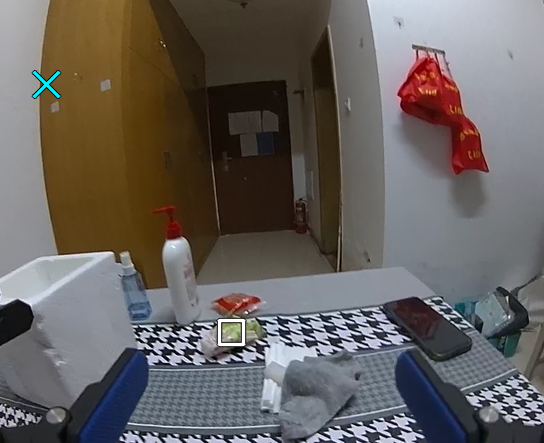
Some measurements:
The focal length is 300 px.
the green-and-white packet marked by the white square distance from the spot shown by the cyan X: 185.7 cm
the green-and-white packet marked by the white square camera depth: 39.9 cm
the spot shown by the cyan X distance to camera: 126.6 cm
